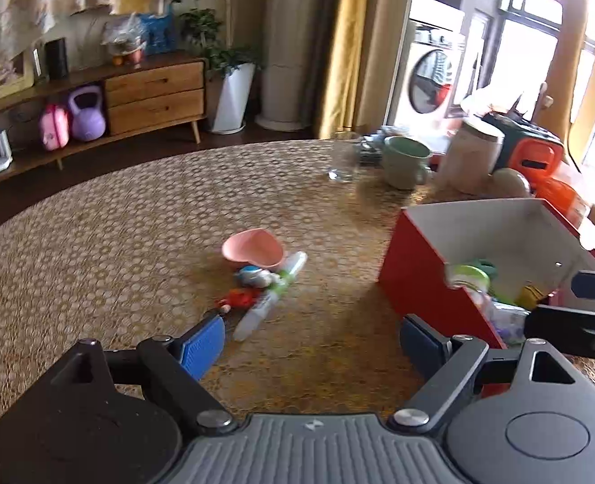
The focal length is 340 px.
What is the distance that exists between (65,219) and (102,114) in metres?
1.180

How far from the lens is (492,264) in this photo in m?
0.438

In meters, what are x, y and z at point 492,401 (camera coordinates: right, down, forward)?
(0.042, 0.035, 0.058)

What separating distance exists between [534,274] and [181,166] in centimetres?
62.6

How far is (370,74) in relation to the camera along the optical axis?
5.398ft

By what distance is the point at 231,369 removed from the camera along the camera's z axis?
0.299 meters

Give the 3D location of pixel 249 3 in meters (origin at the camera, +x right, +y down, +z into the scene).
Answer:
(-0.275, -1.287, 1.477)

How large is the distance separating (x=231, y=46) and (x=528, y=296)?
1.803 m

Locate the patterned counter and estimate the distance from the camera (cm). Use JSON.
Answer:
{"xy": [92, 254], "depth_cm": 39.2}

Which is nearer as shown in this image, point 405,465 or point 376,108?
point 405,465

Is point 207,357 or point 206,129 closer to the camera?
point 207,357

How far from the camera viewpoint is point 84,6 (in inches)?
41.11

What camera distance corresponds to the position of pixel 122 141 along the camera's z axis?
163.2cm

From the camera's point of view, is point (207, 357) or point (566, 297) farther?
point (566, 297)

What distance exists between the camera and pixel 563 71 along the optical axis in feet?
2.382

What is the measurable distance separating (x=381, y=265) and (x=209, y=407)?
342 millimetres

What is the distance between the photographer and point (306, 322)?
1.146 ft

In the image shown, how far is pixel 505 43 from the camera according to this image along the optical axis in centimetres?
208.7
